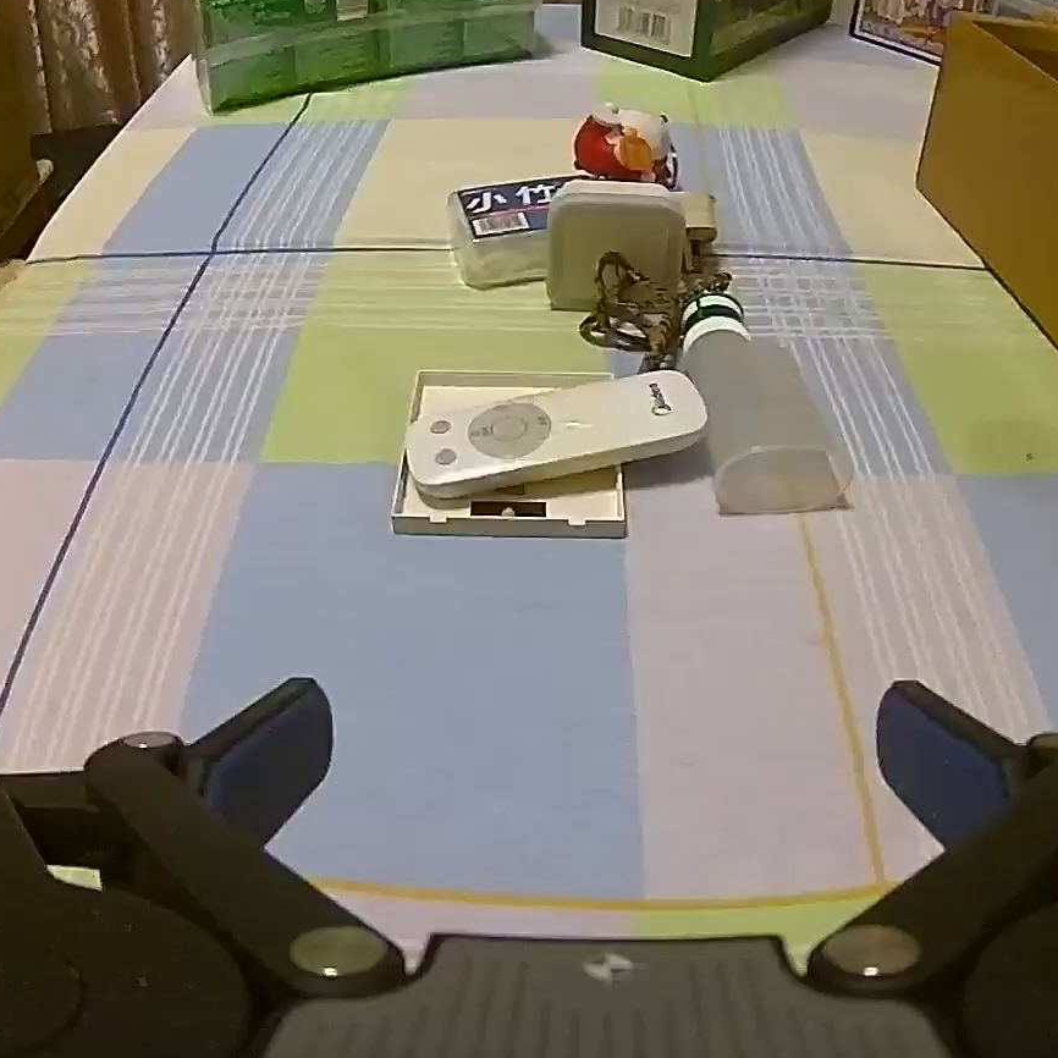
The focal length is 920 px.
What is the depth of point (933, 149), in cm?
54.8
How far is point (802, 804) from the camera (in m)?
0.266
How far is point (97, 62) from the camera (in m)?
1.509
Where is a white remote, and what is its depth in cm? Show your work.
Pixel: (640, 415)
Edge pixels: (407, 462), (703, 404)
Size in the image = √((703 - 407)² + (462 - 404)²) = 302 px
Actual size ≈ 11.8 cm
Distance = focal length · actual size / size in the image = 920 · 11.8 / 302 = 35.9 cm
